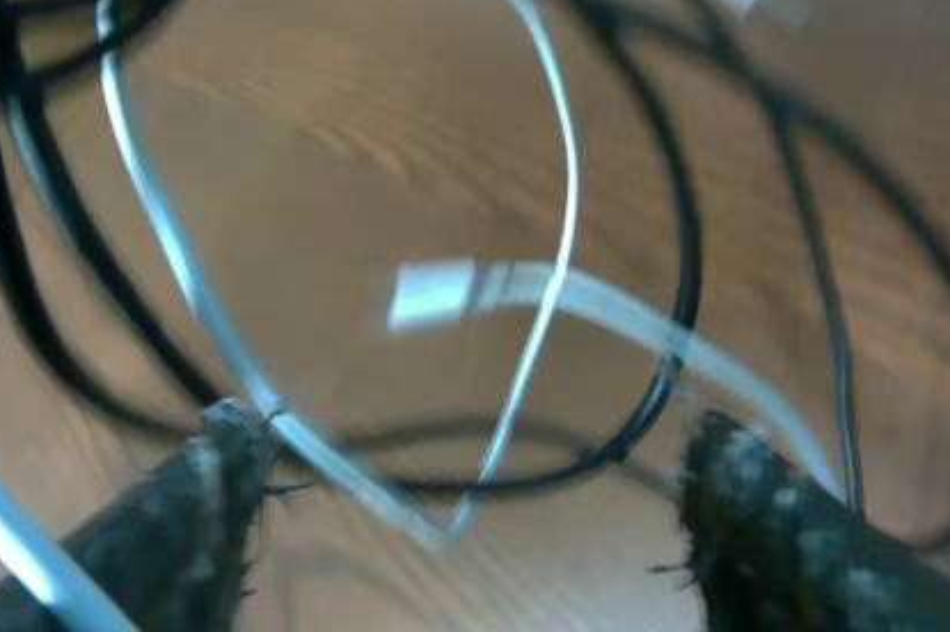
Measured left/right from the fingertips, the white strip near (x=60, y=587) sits 3 cm to the left.
